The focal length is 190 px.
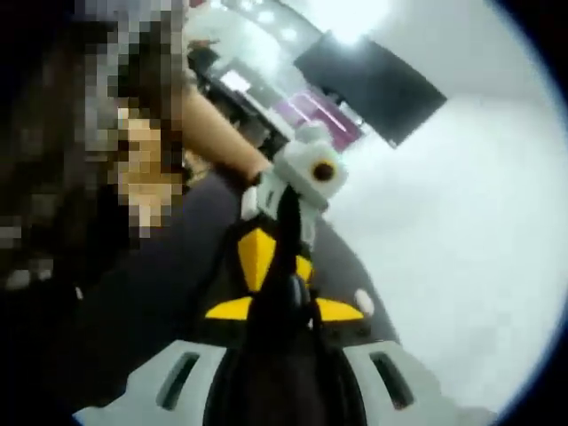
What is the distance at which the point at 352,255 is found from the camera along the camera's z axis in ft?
2.313

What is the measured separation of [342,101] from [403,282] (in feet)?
2.481

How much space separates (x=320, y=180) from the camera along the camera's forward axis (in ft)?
0.669

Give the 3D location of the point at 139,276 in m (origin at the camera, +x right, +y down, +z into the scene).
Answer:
(-0.079, 0.034, 0.076)

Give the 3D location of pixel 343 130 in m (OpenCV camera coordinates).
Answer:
(0.241, -0.338, 0.684)

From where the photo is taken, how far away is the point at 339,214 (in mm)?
1250

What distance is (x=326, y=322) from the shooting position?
0.254ft

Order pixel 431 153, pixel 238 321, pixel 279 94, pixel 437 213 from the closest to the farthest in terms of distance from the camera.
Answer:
pixel 238 321
pixel 437 213
pixel 431 153
pixel 279 94

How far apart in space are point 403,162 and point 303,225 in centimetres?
117.1

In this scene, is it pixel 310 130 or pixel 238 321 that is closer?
pixel 238 321

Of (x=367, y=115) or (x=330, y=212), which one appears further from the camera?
(x=330, y=212)

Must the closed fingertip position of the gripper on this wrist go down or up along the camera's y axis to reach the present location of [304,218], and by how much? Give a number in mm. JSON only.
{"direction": "up", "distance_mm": 50}

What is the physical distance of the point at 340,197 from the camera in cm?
138.3

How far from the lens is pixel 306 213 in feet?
0.700

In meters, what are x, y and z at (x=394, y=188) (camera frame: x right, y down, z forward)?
(0.639, -0.148, 0.954)

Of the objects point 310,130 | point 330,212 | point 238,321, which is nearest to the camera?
point 238,321

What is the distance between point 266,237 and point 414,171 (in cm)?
110.2

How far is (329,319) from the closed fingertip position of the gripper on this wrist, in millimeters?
49

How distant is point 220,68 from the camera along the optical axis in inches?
67.35

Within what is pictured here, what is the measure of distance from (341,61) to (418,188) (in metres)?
0.724

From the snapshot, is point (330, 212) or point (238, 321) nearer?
point (238, 321)

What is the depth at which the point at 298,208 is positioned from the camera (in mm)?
210

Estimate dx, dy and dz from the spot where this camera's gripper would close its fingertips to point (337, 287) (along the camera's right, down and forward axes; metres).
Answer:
(0.084, 0.075, 0.181)

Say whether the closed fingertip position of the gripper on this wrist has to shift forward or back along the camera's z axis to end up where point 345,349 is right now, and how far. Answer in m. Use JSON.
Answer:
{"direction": "back", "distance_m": 0.072}

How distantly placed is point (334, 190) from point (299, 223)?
5.6cm

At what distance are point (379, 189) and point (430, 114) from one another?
0.644m

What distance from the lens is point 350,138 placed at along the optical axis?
0.676 m
